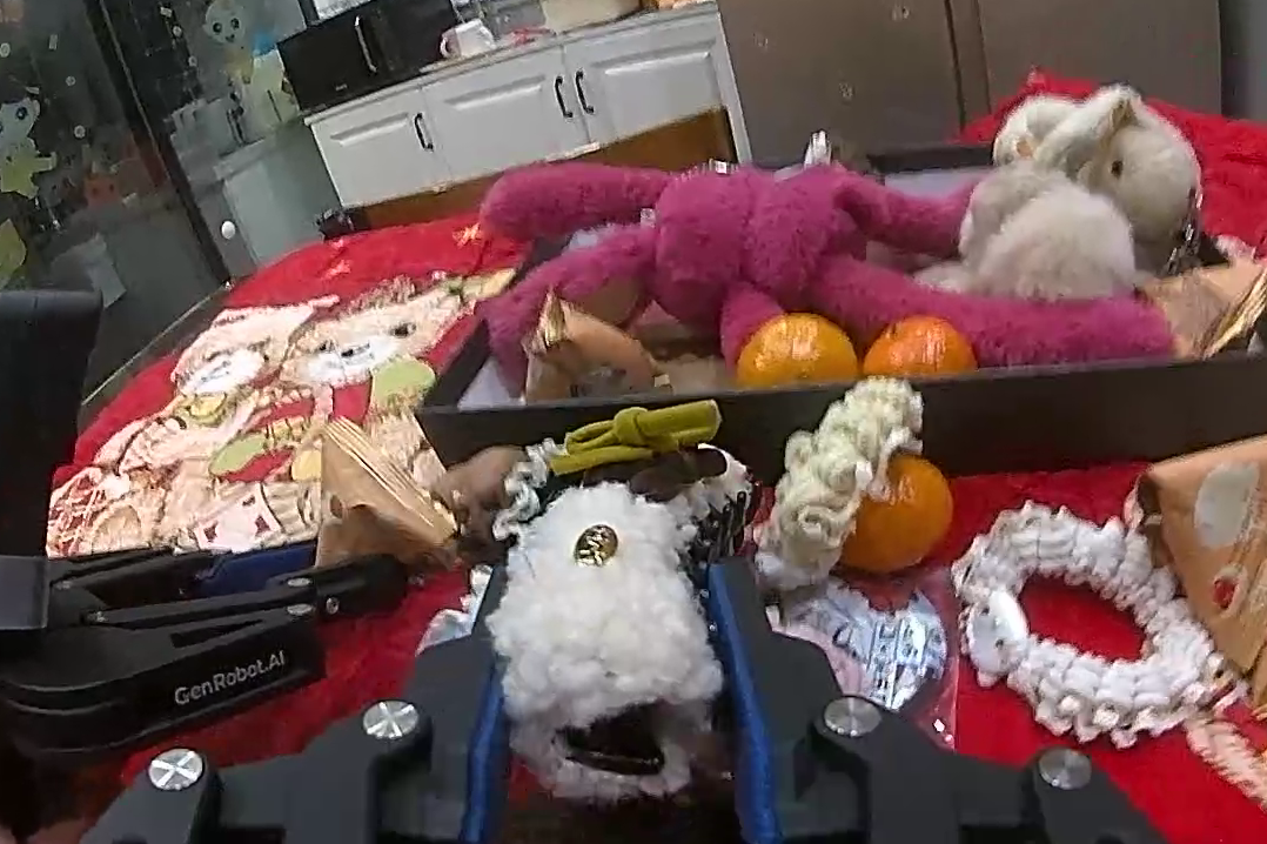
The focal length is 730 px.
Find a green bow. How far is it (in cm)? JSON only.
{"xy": [642, 430], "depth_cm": 15.7}
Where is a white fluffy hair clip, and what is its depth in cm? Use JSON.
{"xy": [607, 618], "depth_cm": 9.6}
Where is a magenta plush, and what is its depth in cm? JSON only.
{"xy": [759, 242], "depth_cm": 26.9}
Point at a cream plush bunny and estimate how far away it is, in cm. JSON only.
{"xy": [1077, 195], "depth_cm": 20.5}
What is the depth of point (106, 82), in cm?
141.1
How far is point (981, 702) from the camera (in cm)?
14.8
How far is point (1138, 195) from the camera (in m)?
0.22
